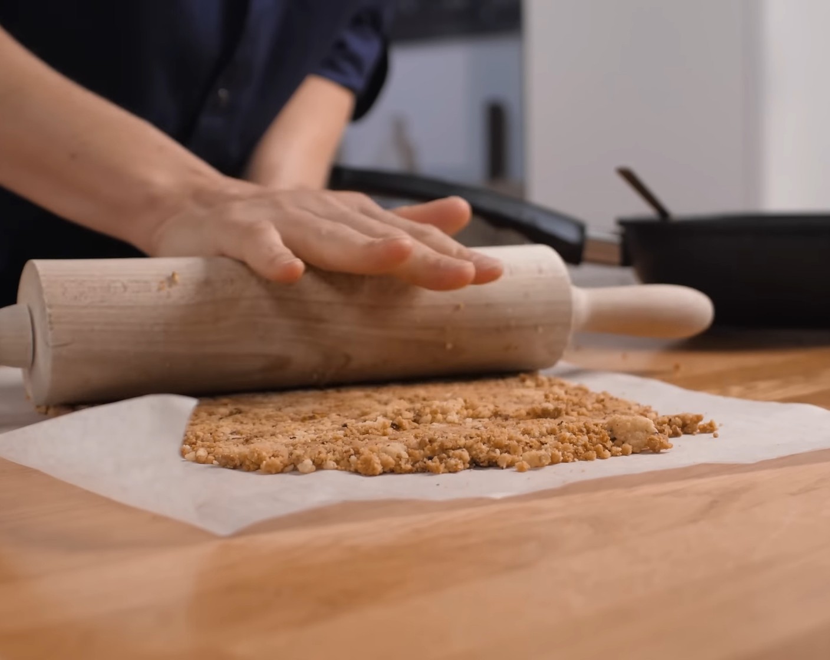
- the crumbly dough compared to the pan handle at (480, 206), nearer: crumbly dough
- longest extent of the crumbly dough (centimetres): 21.1
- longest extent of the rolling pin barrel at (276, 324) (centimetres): 25.1
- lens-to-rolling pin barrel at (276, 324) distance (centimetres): 71.3
